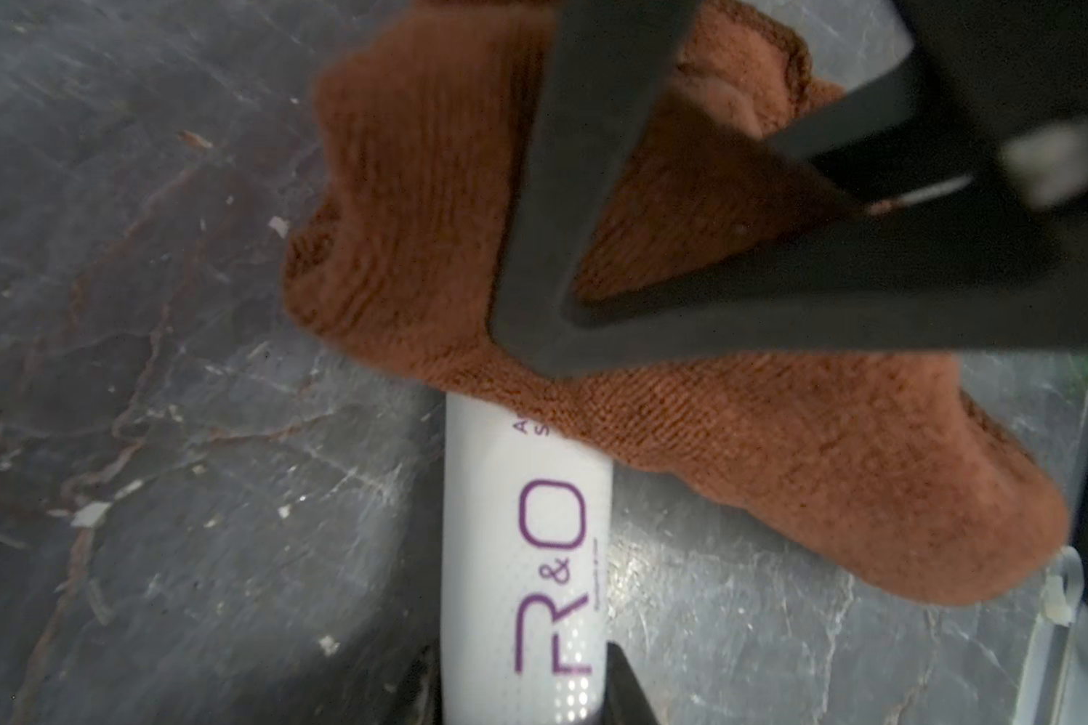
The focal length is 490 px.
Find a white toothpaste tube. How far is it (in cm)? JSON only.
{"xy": [526, 527], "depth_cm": 8.2}
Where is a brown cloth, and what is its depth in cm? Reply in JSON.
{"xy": [851, 445], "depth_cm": 7.8}
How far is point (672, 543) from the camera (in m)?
0.124
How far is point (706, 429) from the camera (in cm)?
8.4
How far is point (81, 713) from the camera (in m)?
0.080
